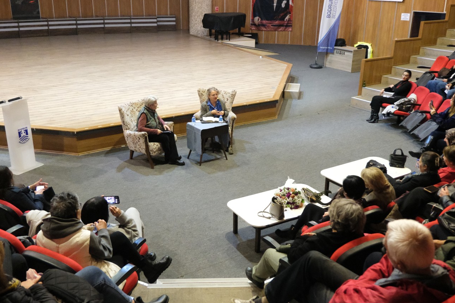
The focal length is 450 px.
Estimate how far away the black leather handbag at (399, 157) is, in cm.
662.3
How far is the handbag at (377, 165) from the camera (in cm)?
647.1
